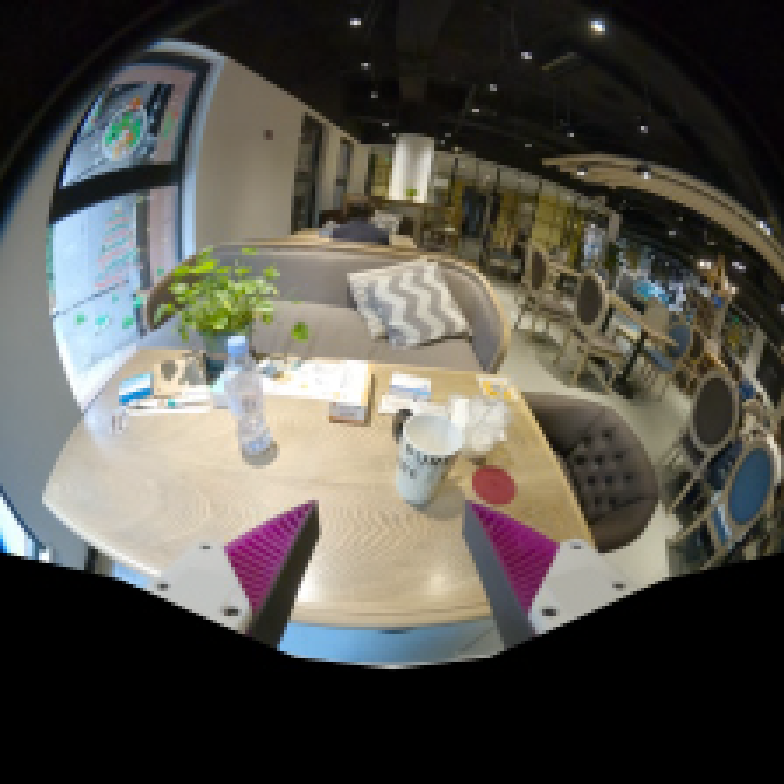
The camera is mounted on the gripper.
If the robot shifts sideways to the camera's right, does it go away from or toward the leafy potted plant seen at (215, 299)?
(A) toward
(B) away from
B

If a tracker's offset is estimated x minus true x (rightward positive), and it put the estimate on the cup when the truth was the blue cap seen at (239, 344), is the offset negative or positive?
(A) negative
(B) positive
B

Rotate the picture so its right edge becomes the top. Is the cup now above or below the bottle seen at (243, 386)?
(A) below
(B) above
B

After turning the picture upside down, would the leafy potted plant end up nearer the bottom edge than the cup?
(A) no
(B) yes
B

